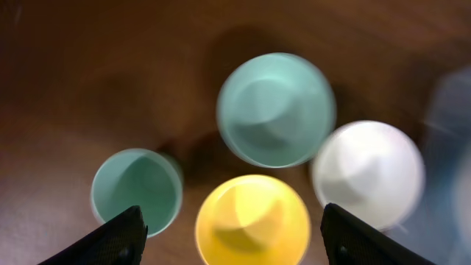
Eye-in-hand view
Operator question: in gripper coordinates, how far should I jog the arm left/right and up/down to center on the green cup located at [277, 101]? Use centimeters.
The gripper should go 5.1 centimeters right and 2.3 centimeters down.
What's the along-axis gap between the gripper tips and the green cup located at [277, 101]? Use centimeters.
21.2 centimeters or so.
